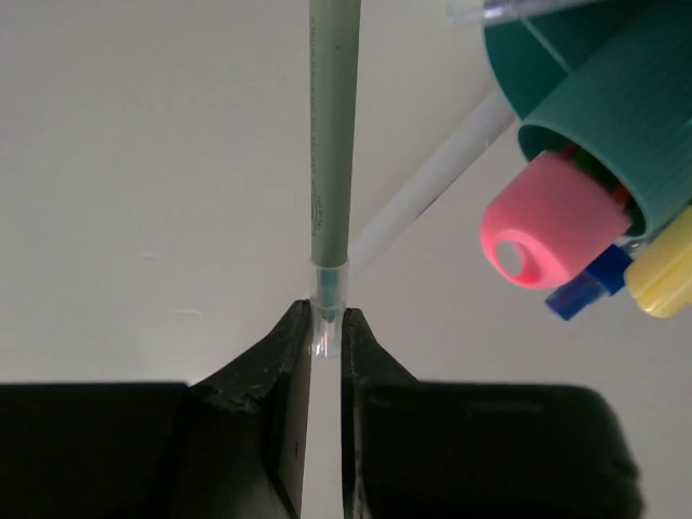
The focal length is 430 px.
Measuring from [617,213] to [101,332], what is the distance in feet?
1.112

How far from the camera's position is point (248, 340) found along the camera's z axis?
47.1 centimetres

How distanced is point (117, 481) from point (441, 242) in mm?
410

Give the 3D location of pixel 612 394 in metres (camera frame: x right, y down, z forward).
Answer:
(0.217, 0.106, 0.342)

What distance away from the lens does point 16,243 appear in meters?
0.233

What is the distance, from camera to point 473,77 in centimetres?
39.0

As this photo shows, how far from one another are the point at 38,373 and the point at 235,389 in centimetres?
32.0

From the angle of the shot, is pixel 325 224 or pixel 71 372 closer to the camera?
pixel 325 224

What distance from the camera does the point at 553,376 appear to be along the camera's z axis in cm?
36.2

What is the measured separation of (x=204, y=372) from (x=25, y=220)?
0.883 ft

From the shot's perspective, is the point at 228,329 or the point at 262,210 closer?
the point at 262,210

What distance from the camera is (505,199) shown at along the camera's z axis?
0.155 m

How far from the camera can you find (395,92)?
1.117ft

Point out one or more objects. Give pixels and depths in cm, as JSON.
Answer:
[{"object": "yellow highlighter", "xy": [662, 276], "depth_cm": 15.6}, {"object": "small blue cap", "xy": [589, 293], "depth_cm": 18.5}, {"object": "teal tub", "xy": [606, 108], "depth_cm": 13.2}, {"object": "thin pen", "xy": [330, 130], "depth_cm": 9.9}, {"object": "pink marker cap", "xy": [551, 231], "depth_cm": 14.4}, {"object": "white stick", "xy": [433, 178], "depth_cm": 43.9}]

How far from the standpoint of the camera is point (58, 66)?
0.189 metres

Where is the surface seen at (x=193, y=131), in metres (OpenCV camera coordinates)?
(-0.091, -0.079, 0.253)

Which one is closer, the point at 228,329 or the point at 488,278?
the point at 488,278

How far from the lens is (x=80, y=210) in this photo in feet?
0.796
